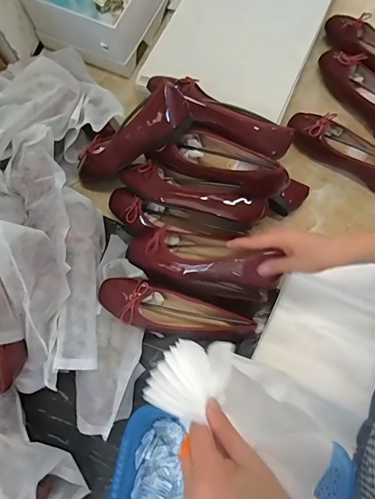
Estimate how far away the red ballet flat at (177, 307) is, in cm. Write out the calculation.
Edges: (101, 286), (250, 335)
Real size ≈ 26.3 cm
Size in pixels = sqrt((250 - 101)^2 + (335 - 286)^2) = 157 px
Focal length ≈ 370 px
Depth = focal length * real size / size in pixels = 370 * 26.3 / 157 = 62.0 cm
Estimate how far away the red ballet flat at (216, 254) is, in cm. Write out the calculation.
Edges: (130, 243), (279, 278)
Real size ≈ 24.3 cm
Size in pixels = sqrt((279 - 130)^2 + (278 - 243)^2) = 153 px
Depth = focal length * real size / size in pixels = 370 * 24.3 / 153 = 58.8 cm
